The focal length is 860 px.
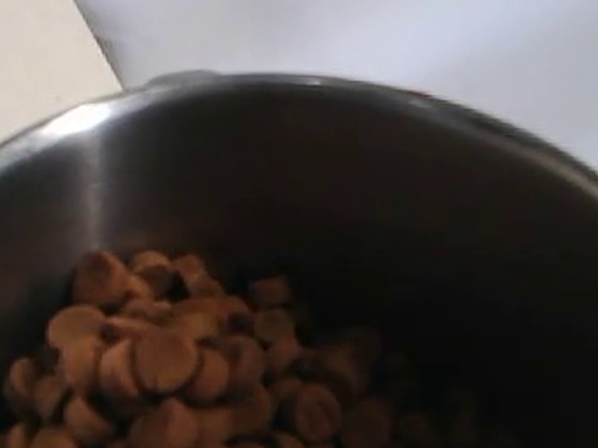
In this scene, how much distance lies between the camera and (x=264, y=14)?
0.429 meters

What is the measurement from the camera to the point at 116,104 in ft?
0.375

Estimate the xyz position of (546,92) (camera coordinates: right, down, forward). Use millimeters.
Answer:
(105, -56, 375)

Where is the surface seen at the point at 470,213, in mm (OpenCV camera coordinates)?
(23, -1, 117)

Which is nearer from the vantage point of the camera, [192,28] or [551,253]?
[551,253]

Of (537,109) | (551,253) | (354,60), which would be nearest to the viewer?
(551,253)

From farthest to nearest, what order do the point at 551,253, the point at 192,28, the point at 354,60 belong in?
the point at 192,28, the point at 354,60, the point at 551,253

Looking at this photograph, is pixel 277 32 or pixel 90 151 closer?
pixel 90 151

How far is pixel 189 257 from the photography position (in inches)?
5.08

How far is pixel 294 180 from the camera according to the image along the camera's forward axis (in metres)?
0.124

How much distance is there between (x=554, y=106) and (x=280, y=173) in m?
0.279

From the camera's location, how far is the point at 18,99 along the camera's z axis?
16.53 inches

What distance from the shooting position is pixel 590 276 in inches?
4.23

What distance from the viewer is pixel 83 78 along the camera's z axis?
18.13 inches

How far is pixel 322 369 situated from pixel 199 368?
16 mm

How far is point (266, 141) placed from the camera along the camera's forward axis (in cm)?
12.1

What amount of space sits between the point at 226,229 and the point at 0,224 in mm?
33

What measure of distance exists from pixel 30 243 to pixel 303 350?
4.0cm

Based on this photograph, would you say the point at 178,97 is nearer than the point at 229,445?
No

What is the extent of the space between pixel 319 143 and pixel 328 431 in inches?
1.77

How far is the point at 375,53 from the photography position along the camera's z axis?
0.407 m

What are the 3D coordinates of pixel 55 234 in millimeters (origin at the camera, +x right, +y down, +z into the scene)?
(-33, 1, 117)

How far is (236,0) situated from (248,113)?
1.087ft
